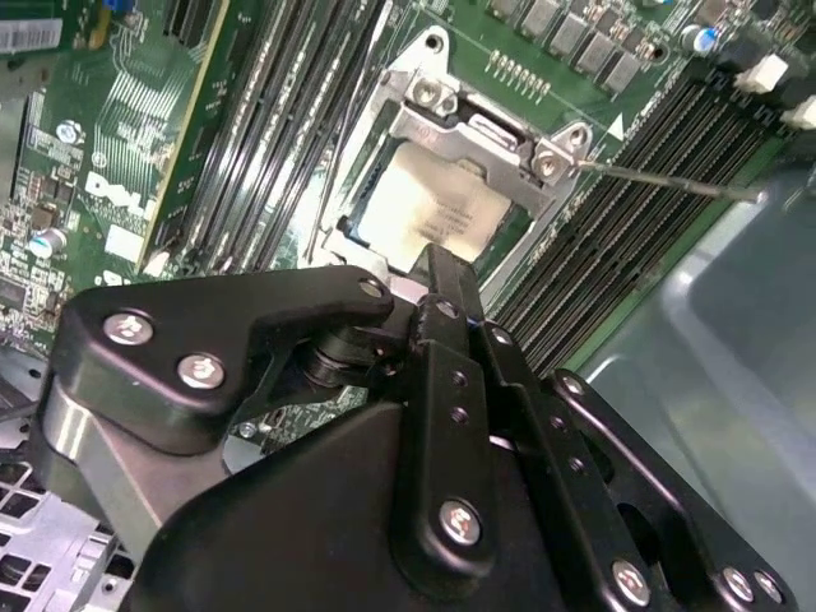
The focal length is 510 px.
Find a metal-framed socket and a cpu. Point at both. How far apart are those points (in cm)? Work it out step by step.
Metal-framed socket: at (491, 121), depth ≈ 16.1 cm
Cpu: at (427, 205), depth ≈ 17.5 cm
Difference across the image ≈ 3.1 cm
Depth difference = 17.5 - 16.1 = 1.4 cm
Straight-line distance = √(difference across the image² + depth difference²) = √(3.1² + 1.4²) = 3.4 cm
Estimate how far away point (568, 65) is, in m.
0.158
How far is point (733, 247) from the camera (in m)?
0.178
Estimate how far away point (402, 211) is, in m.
0.176
